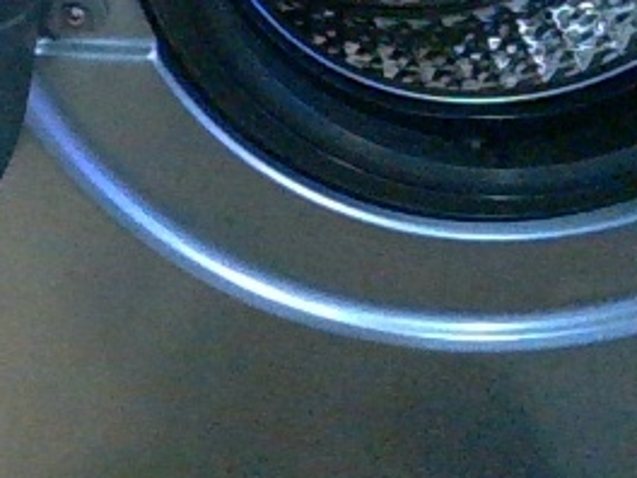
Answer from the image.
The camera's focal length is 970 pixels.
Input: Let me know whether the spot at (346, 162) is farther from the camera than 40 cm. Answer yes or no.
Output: yes
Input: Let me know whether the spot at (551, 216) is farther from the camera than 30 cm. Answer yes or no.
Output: yes
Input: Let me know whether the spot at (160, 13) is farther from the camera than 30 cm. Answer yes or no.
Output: yes
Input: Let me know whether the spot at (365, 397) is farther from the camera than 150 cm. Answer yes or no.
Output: no
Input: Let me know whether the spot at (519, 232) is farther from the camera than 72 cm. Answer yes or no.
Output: no
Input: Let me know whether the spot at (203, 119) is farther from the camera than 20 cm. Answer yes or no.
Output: yes
